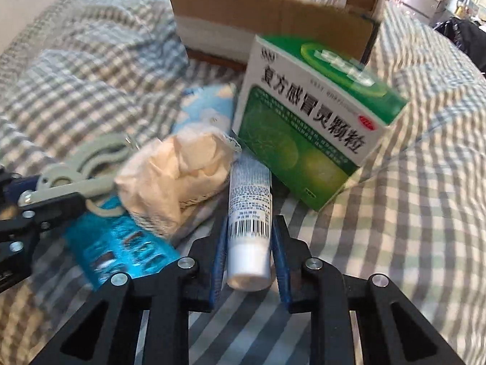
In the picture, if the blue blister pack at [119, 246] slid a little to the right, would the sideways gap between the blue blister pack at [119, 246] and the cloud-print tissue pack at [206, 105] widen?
no
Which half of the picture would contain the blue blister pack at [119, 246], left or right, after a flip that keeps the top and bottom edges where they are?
right
